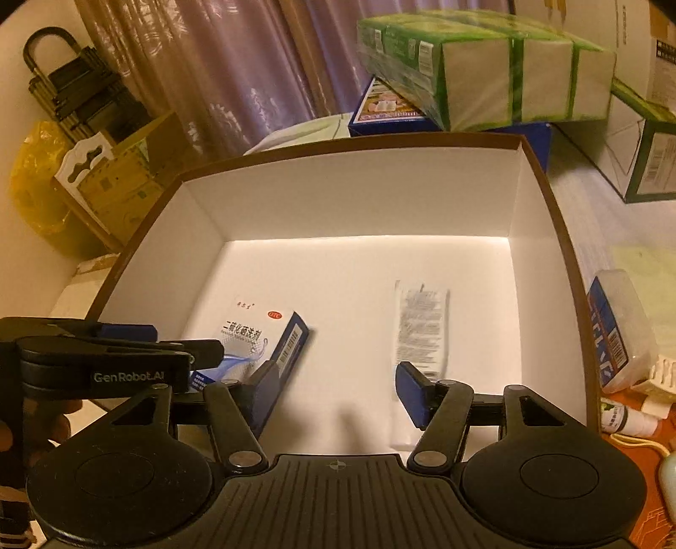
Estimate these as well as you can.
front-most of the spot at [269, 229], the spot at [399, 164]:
The spot at [399, 164].
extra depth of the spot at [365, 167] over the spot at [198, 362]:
7.8 cm.
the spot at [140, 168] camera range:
78.8 cm.
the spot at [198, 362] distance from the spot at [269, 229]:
20.9 cm.
